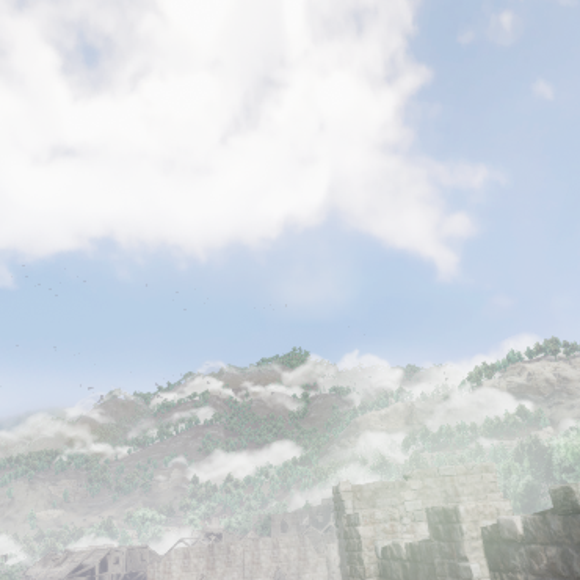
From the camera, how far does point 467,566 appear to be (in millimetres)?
8623

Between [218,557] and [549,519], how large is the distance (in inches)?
1995

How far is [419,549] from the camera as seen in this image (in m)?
11.0

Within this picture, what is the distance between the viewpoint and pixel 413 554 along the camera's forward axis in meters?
11.2

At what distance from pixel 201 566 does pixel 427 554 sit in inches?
1879

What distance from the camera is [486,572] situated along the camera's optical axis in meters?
8.61

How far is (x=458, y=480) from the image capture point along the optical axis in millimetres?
20041

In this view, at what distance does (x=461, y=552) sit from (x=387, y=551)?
4.06 metres

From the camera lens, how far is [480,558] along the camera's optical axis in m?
8.70

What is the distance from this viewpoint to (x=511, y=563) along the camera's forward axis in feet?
26.6

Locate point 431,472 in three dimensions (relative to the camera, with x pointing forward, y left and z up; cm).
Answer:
(2007, -608, -793)

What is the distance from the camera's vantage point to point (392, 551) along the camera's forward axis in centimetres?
1216

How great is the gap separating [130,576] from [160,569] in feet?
65.4

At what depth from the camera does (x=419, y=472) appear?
2002cm

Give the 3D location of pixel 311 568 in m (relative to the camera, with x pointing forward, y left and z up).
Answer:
(46.64, -2.25, -27.59)

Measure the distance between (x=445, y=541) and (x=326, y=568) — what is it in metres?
42.7

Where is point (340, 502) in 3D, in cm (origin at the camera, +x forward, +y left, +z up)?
(2332, -257, -1053)

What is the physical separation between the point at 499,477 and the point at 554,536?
5904 cm
